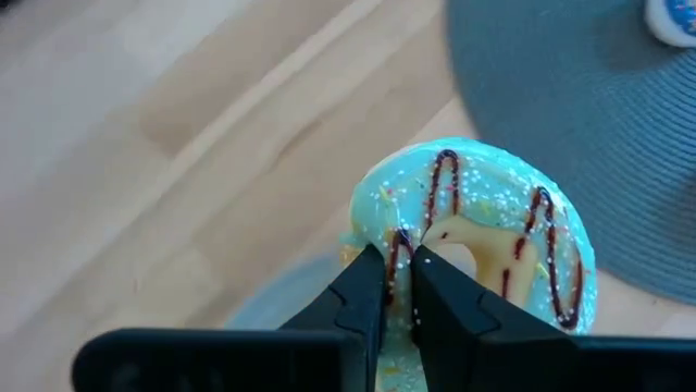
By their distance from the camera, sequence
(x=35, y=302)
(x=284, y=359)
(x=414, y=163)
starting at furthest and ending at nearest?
(x=35, y=302) → (x=414, y=163) → (x=284, y=359)

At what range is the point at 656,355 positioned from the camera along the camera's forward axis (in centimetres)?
3.5

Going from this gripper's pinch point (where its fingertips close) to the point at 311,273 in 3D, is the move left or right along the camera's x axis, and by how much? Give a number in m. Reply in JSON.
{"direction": "left", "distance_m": 0.034}

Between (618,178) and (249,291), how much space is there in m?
0.25

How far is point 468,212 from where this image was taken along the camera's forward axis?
11.5 centimetres

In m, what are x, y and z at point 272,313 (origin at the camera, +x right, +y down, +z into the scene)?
(-0.044, 0.062, 0.194)

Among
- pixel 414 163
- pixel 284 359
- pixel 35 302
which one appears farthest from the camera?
pixel 35 302

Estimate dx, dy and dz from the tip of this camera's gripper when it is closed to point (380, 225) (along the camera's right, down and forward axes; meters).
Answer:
(-0.002, -0.012, -0.005)

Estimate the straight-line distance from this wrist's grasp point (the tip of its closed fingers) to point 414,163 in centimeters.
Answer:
3.3

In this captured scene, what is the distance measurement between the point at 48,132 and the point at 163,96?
7.4 centimetres

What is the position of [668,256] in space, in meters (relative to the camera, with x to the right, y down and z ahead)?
(0.212, 0.037, 0.233)

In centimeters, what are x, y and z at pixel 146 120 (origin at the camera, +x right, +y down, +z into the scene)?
(-13.5, -5.3, 23.1)

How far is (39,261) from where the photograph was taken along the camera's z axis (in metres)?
0.21

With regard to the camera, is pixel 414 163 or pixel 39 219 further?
pixel 39 219

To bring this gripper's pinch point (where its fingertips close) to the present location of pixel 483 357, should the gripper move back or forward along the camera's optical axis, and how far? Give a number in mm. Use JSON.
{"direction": "back", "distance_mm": 58}

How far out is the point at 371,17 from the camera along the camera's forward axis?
0.843ft

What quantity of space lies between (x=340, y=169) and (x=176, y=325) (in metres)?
0.14

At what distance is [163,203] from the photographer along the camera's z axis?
22.4 centimetres

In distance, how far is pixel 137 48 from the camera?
23.7cm

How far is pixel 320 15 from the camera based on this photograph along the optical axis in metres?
0.25

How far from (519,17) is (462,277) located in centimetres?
24.0

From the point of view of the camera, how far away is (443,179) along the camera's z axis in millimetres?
114

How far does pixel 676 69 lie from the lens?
248mm

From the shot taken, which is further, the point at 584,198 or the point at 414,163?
the point at 584,198

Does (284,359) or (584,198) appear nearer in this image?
(284,359)

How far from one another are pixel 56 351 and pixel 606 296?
35.2 cm

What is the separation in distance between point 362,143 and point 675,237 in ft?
0.72
